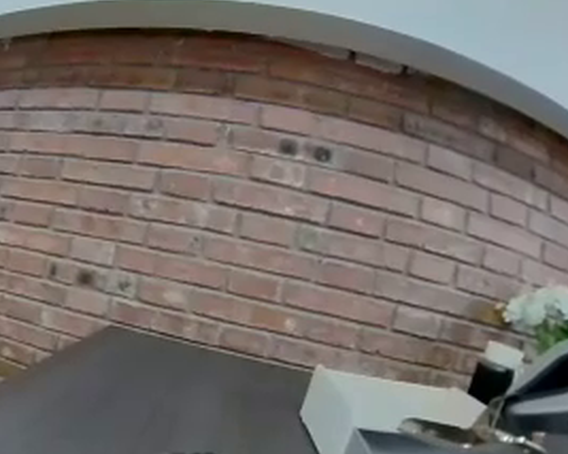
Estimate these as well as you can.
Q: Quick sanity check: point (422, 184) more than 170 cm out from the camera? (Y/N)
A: N.
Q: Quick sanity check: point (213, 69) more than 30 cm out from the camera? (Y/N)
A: Y.
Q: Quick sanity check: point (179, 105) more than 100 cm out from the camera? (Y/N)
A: N.
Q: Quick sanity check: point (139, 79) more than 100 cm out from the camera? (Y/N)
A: N.
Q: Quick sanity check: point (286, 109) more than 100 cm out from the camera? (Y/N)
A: N.
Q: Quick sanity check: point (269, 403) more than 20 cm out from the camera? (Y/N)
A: Y.
